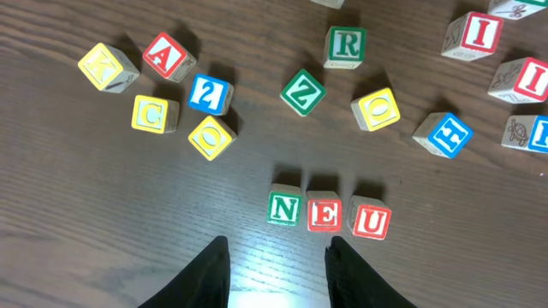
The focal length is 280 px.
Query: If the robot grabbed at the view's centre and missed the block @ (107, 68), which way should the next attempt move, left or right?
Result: left
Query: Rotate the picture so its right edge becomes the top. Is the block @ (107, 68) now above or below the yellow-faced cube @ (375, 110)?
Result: below
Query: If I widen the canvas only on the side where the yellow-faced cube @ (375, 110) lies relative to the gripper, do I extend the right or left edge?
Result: right
